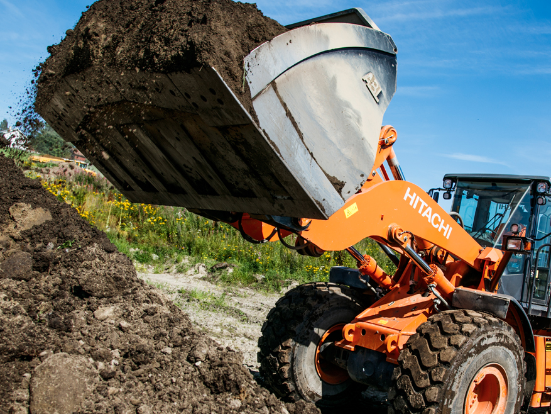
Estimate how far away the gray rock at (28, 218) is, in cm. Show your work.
Edge pixels: (15, 228), (50, 213)
Real size ≈ 31.3 cm
Size in the image = √((50 - 15)² + (228 - 213)²) = 38 px
Focal length ≈ 480 px
Distance = focal length · real size / size in the image = 480 · 31.3 / 38 = 395.4 cm
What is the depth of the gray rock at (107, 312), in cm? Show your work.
Edge pixels: (93, 314), (121, 311)
Real size ≈ 21.0 cm
Size in the image = √((121 - 93)² + (314 - 311)²) = 28 px
Distance = focal length · real size / size in the image = 480 · 21.0 / 28 = 360.0 cm
